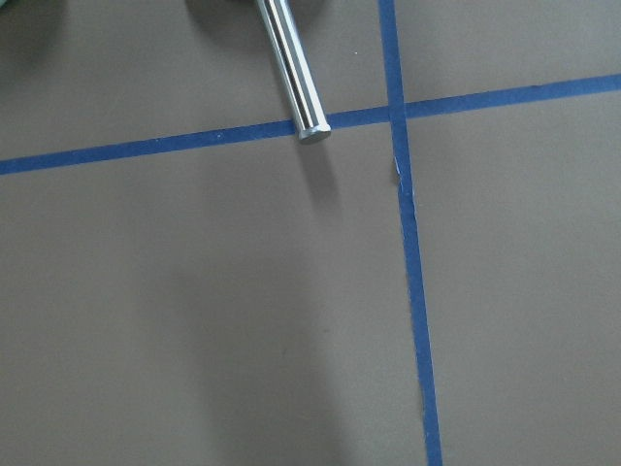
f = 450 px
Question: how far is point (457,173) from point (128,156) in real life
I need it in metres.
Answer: 0.222 metres

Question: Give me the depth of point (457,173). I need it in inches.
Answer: 11.5 inches

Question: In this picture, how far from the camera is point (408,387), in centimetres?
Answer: 30.4 centimetres

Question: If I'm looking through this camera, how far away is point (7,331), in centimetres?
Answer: 32.4 centimetres

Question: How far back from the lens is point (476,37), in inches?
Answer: 11.3 inches

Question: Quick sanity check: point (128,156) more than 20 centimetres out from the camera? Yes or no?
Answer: yes

